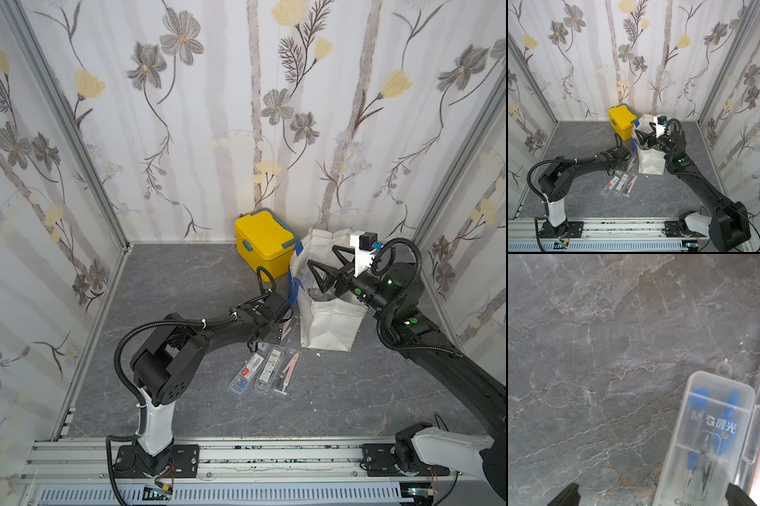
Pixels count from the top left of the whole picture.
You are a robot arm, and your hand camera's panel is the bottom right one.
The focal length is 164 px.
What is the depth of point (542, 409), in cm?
12.4
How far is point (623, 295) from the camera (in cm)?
12.3
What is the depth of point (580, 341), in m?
0.124
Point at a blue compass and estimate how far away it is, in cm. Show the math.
Position in the image: (700, 457)
Edges: (665, 457), (735, 476)
Size in the image = √((735 − 665)² + (476 − 457)²) = 73 px
Physical size ≈ 4.9 cm
Depth = focal length × physical size / size in the image = 164 × 4.9 / 73 = 11.0 cm
